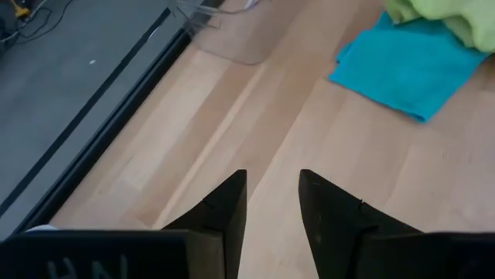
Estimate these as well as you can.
Q1. From the camera's perspective, does the blue cloth at x=406, y=62 sit right or left of the hand?
A1. Right.

Q2. Which way in the image, up or down, should the robot move the blue cloth at x=406, y=62 to put it at the green towel at x=466, y=15?
A2. Up.

Q3. Hey, if someone wanted to slide the green towel at x=466, y=15 so it lines up with the gripper, would they push it right or left in the photo?
A3. Left.

